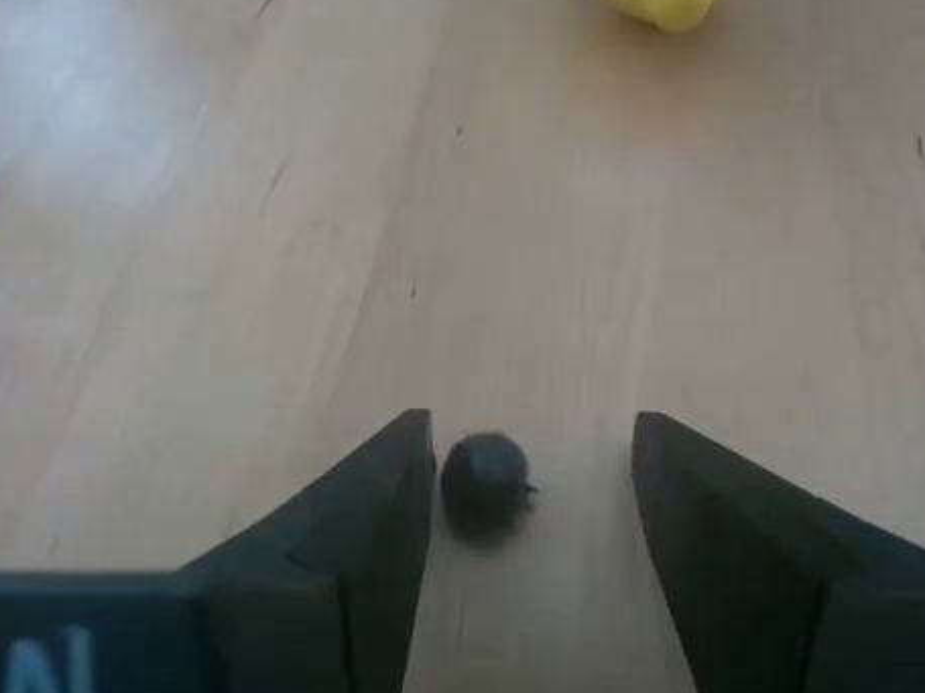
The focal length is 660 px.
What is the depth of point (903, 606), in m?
0.049
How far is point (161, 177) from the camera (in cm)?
15.1
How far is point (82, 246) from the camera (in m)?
0.141
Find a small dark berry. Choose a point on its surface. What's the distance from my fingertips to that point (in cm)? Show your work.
Where the fingertips would meet: pixel (531, 463), depth ≈ 10.9 cm
Small dark berry: pixel (484, 480), depth ≈ 10.3 cm
Ahead = object depth - fingertip depth = 10.3 - 10.9 = -0.6 cm
Right of the fingertips ≈ -0.8 cm
Down from the fingertips ≈ 0.2 cm
Distance = √(ahead² + right² + down²) = √((-0.6)² + (-0.8)² + 0.2²) = 1.0 cm
